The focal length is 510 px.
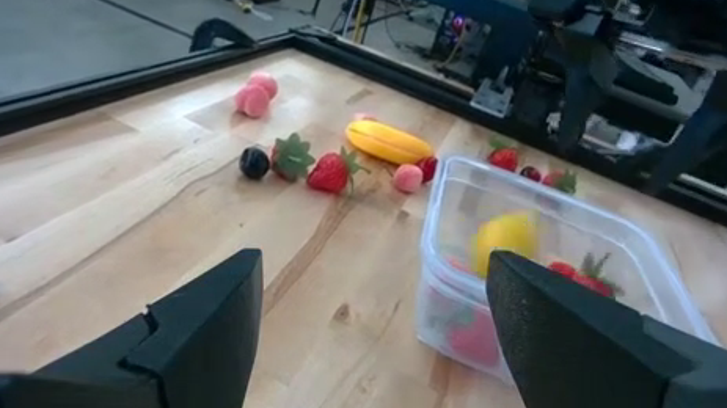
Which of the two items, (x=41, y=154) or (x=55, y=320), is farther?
(x=41, y=154)

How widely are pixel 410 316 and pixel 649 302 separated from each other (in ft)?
0.59

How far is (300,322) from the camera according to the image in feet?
1.03

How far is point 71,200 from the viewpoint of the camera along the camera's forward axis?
0.34 m

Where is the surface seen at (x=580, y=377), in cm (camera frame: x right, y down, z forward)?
(3.1, 2.5, 7.7)

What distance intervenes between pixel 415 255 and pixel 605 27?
211 mm

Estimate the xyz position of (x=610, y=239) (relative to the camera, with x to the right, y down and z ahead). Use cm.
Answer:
(19.7, 2.8, 42.1)

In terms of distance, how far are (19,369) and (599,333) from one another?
252 millimetres

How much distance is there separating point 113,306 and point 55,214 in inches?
3.69

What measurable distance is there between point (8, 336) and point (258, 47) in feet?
1.85

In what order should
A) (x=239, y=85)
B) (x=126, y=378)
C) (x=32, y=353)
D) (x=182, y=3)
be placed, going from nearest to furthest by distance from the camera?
(x=126, y=378) < (x=32, y=353) < (x=239, y=85) < (x=182, y=3)

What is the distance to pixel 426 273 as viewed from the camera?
0.942ft

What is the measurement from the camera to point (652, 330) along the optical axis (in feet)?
0.24

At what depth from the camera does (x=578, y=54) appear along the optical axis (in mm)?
338

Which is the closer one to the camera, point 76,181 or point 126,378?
point 126,378

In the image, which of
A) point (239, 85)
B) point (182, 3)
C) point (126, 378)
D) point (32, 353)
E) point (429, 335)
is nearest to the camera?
point (126, 378)

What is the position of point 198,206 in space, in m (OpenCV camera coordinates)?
(-0.125, 0.002, 0.379)

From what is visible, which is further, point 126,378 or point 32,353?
point 32,353

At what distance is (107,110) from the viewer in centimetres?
46.1

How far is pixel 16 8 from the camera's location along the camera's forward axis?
95.54 inches

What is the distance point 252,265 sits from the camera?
3.72 inches

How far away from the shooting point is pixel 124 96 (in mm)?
491

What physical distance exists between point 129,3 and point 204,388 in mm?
3498
